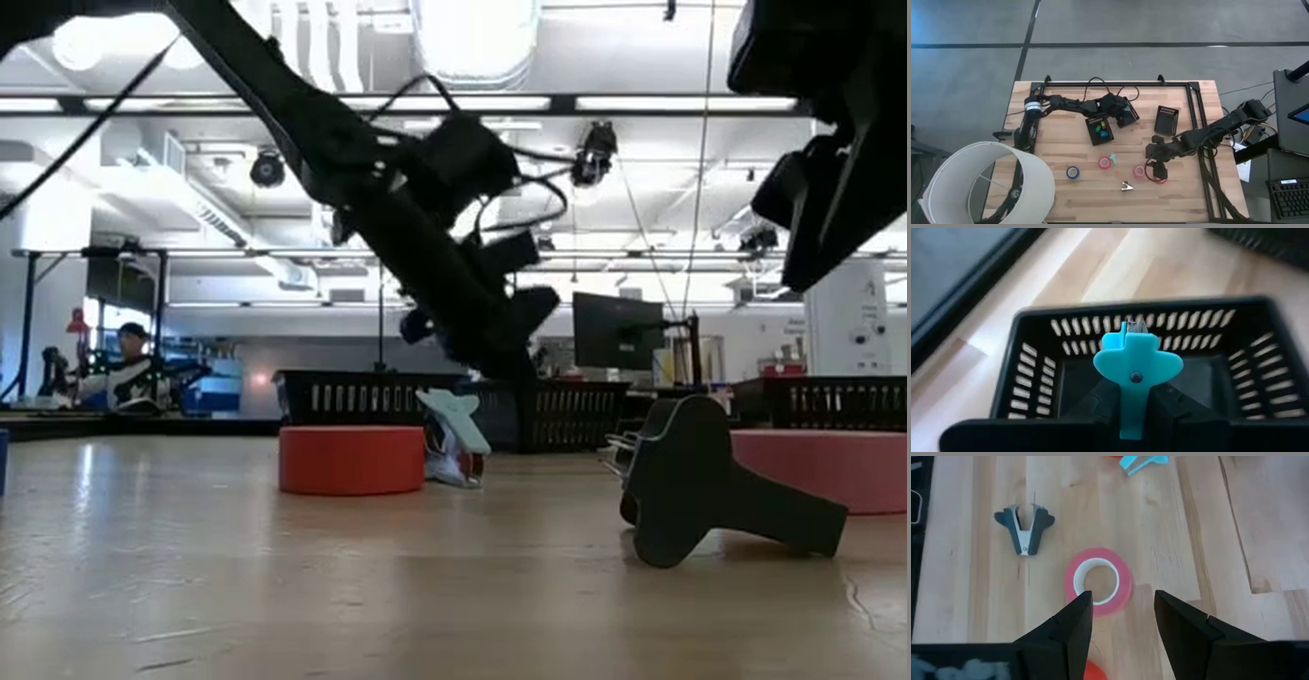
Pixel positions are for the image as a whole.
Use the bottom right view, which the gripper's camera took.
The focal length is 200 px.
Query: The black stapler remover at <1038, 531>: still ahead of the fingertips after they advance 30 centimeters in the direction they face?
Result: no
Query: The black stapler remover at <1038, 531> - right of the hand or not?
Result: no
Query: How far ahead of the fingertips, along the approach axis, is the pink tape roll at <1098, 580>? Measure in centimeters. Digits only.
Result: 9.4
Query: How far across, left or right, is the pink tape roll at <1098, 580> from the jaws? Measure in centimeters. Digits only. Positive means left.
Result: 2.2
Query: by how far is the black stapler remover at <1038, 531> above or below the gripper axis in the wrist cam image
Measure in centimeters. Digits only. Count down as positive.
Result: -1.7
